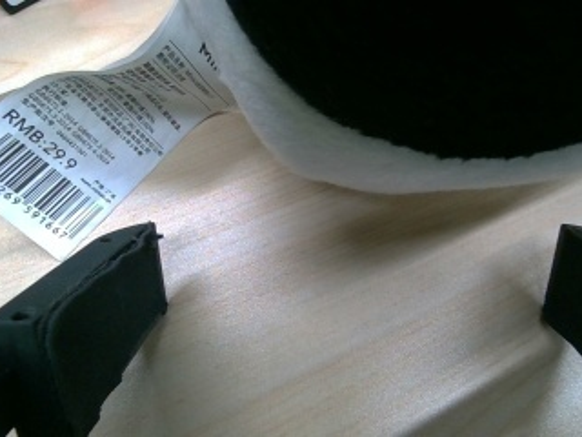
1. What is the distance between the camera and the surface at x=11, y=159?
That's 10 centimeters.
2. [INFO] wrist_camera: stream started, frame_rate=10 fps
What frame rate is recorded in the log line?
10 fps
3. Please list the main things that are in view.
Fuzzy black and white item, printed tag, gripper fingers, wood-grain surface
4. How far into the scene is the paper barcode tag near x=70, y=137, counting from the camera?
Close to 11 centimeters.
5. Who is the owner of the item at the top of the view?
The owner cannot be determined from the photo.
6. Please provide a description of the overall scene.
A fuzzy black and white item, apparently a plush product, rests on a pale surface with a wood-grain pattern, and a printed white tag with a barcode extends to its left. Two dark gripper fingers are visible at the lower left and right edges of the view.
